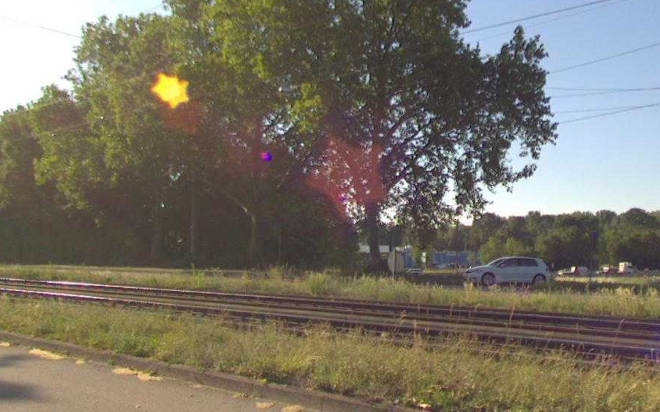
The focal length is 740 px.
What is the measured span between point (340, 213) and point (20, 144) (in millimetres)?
34064

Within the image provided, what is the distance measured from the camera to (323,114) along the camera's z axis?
109 ft

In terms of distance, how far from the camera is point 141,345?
391 inches

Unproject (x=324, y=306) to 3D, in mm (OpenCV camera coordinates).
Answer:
(-112, 2352, 17730)

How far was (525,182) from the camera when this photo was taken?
1569 inches

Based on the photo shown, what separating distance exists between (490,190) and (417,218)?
576 centimetres

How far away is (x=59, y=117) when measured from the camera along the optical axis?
180 feet

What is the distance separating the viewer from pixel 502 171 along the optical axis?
3948 cm

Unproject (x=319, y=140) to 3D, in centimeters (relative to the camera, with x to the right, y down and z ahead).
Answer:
(-40, -288, 3396)

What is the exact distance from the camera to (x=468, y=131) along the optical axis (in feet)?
140

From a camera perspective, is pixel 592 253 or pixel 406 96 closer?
pixel 592 253

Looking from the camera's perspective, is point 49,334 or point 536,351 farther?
point 49,334

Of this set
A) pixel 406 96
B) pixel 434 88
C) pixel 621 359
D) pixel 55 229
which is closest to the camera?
pixel 621 359

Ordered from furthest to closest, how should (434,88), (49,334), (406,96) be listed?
(406,96) > (434,88) > (49,334)

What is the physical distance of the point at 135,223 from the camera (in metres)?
57.7

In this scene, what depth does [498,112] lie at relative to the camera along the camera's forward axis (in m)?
34.8

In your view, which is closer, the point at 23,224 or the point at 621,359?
the point at 621,359

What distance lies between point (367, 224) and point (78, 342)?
120ft

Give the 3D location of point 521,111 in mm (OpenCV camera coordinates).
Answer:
(9388, -4491, 35369)

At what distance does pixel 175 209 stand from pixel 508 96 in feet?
103

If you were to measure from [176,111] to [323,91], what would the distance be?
9.73 meters

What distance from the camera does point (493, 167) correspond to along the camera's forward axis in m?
38.9

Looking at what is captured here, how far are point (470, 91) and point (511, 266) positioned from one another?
8.47m
